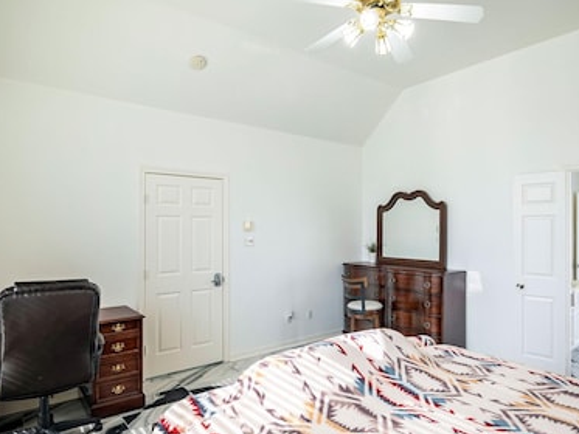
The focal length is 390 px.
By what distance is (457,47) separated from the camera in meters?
3.72

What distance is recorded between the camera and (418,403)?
65.8 inches

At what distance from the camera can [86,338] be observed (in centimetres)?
273

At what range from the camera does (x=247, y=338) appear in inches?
181

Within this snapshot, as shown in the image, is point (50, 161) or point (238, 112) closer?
point (50, 161)

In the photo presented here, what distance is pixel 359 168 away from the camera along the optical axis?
18.6 feet

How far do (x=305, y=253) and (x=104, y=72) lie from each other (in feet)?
9.61

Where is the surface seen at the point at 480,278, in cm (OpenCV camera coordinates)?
(214, 69, 407)

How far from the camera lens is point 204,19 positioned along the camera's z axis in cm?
341

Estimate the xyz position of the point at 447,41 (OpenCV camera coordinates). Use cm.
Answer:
(153, -167, 359)

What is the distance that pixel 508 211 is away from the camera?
3.86 metres

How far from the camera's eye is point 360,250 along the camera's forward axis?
18.5 ft

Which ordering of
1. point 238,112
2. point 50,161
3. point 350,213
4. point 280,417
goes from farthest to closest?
point 350,213
point 238,112
point 50,161
point 280,417

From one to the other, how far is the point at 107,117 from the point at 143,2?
116 centimetres

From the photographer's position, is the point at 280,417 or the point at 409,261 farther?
the point at 409,261

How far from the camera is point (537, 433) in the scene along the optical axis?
138cm

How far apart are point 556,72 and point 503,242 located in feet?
5.71

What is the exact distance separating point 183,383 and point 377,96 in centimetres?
396

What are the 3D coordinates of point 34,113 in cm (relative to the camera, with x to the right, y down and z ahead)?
(-214, -87, 359)

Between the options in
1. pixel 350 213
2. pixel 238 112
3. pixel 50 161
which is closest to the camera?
pixel 50 161

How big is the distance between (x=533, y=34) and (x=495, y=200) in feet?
5.32

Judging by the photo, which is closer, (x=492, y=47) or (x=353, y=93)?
(x=492, y=47)

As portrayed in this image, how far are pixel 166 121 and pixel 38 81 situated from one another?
1072 mm
